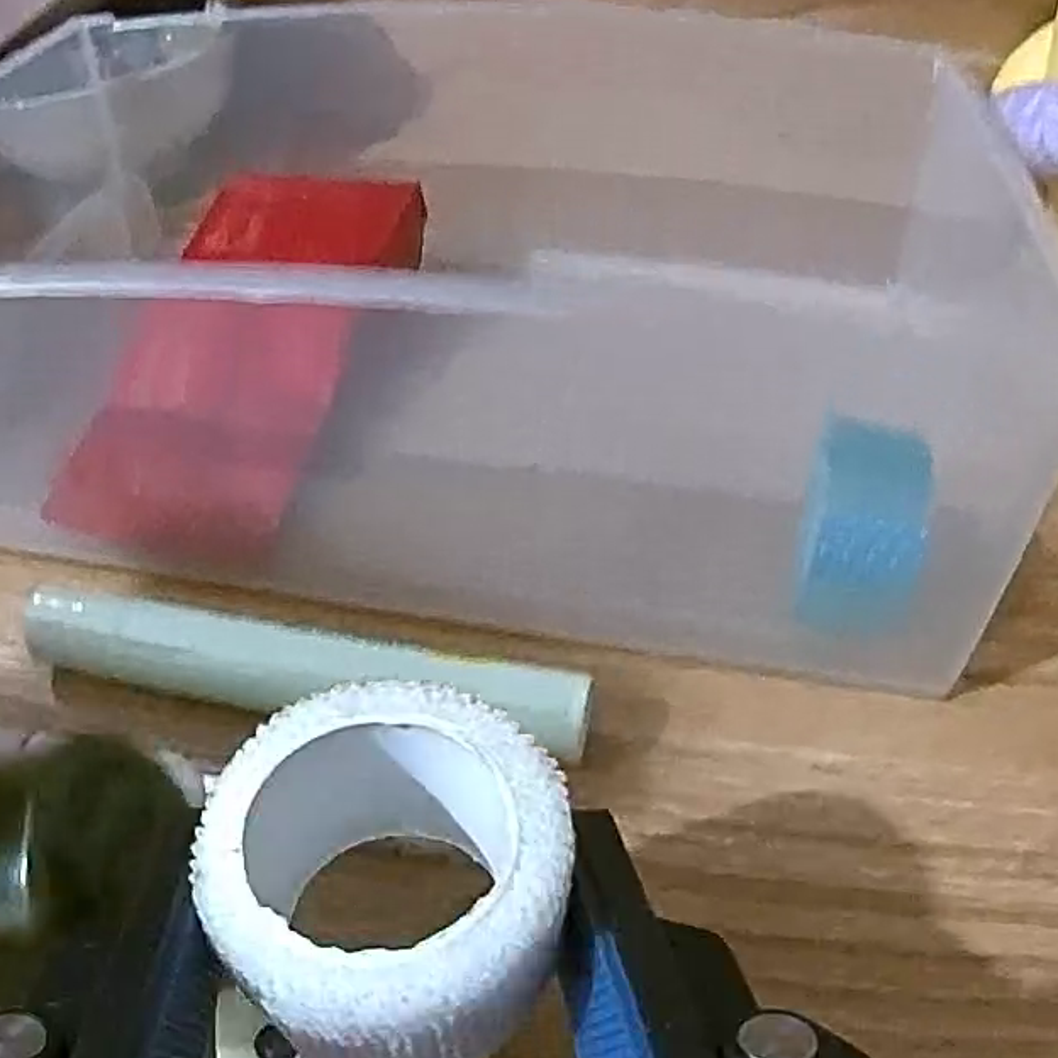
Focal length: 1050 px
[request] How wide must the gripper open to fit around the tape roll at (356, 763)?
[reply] Maybe 1.5 in.
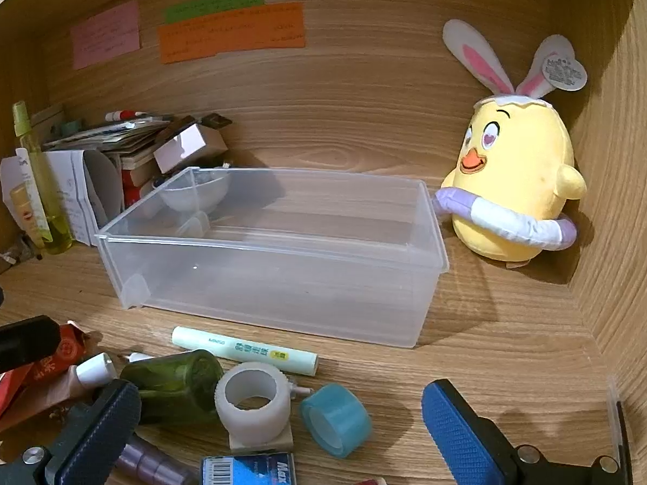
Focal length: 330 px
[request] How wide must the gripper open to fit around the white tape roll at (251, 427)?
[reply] Maybe 1.4 in.
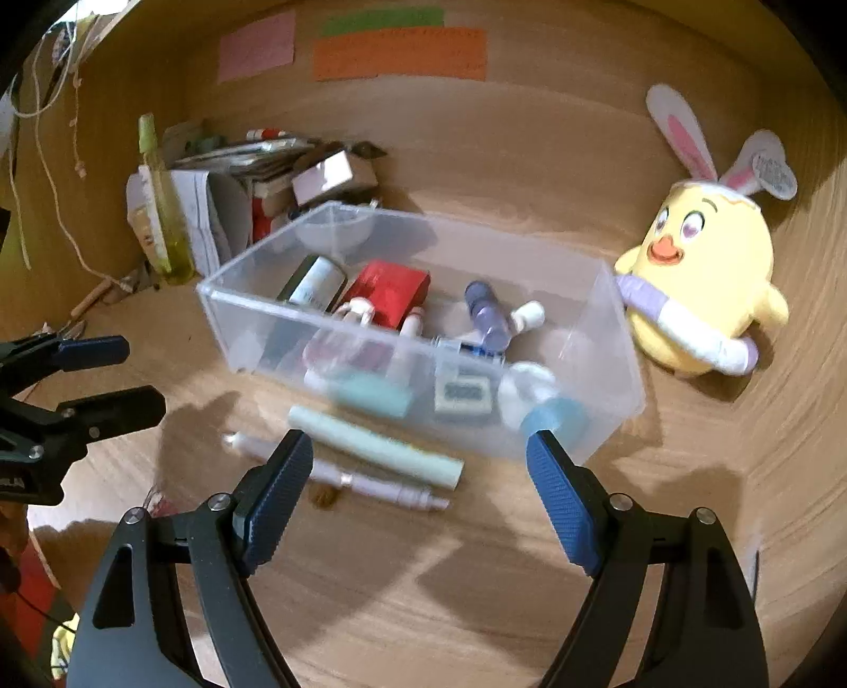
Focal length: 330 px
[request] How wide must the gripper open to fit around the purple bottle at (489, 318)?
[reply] Maybe 1.0 in.
